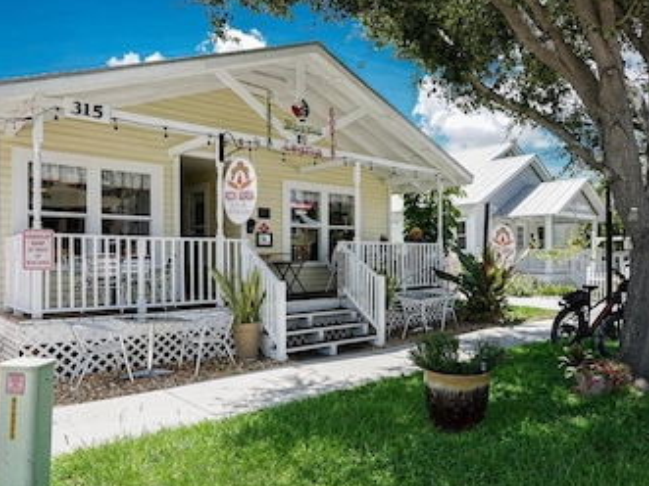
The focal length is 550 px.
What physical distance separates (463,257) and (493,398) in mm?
6961

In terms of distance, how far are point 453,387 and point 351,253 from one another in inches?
212

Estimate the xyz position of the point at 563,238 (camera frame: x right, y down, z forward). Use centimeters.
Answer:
(1162, -23, 2545)

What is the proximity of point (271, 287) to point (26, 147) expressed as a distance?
161 inches

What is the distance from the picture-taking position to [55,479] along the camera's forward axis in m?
4.24

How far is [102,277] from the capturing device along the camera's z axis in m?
8.87

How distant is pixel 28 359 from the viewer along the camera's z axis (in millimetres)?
3761

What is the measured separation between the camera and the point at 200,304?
9.09 m

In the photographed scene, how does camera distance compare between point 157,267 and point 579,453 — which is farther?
point 157,267

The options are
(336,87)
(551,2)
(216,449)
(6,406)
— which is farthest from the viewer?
(336,87)

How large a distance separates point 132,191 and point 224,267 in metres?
2.16

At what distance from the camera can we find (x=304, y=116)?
33.4ft

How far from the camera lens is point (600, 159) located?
21.3 feet

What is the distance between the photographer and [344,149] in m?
12.1

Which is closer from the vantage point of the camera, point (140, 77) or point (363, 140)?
point (140, 77)

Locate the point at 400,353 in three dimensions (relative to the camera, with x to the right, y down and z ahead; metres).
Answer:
(1.26, 1.80, 8.77)

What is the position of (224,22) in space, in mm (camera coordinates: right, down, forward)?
(-1128, -2600, 6966)

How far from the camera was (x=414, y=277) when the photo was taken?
1139 centimetres

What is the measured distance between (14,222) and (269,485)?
673cm

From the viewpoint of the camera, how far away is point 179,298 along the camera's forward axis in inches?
352

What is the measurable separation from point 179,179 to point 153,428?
567 cm

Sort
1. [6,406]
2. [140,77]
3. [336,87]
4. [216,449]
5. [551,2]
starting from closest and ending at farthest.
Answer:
1. [6,406]
2. [216,449]
3. [551,2]
4. [140,77]
5. [336,87]

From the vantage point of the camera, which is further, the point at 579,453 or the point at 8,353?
the point at 8,353
